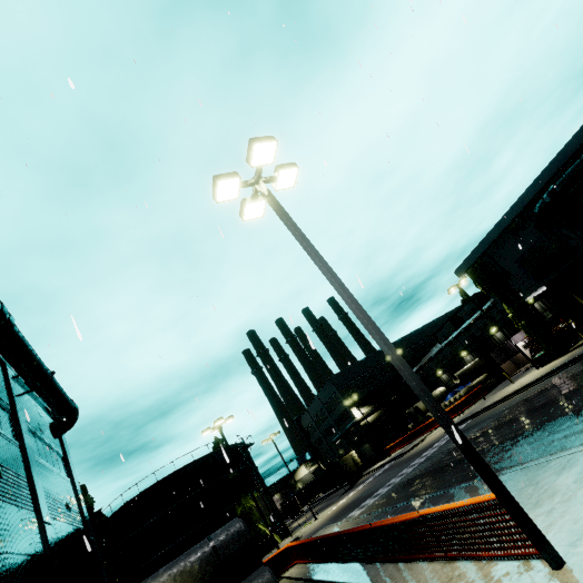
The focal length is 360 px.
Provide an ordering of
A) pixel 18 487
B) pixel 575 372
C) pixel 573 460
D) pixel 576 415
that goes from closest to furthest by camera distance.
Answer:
pixel 573 460
pixel 576 415
pixel 18 487
pixel 575 372

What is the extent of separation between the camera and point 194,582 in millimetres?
11553

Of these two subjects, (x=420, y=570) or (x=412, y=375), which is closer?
(x=412, y=375)

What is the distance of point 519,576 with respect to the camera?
227 inches

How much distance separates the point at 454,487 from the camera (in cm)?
1318

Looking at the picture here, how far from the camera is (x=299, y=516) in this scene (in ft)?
211

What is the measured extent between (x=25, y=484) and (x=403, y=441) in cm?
4594

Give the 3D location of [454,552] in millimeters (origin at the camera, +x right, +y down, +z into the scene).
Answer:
(3682, 5863, 7772)

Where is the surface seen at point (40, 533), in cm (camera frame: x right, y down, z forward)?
(-952, 924, 1370)

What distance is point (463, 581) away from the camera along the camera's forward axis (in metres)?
6.79

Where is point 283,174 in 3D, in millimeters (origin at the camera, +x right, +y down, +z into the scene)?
(-195, -3178, 9739)

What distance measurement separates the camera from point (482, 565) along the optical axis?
6853 millimetres

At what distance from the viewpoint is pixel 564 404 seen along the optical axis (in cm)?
1506

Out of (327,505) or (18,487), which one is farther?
(327,505)

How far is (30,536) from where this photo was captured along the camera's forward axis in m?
12.8

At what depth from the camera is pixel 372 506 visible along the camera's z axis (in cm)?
2339

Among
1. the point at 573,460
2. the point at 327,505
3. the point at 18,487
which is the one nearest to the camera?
the point at 573,460

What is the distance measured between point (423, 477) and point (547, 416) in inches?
347

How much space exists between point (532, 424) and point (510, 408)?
850cm

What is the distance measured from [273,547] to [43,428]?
2949cm

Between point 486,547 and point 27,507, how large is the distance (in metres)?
15.6

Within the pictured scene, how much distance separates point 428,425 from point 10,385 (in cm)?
4252

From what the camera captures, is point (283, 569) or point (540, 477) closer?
point (540, 477)
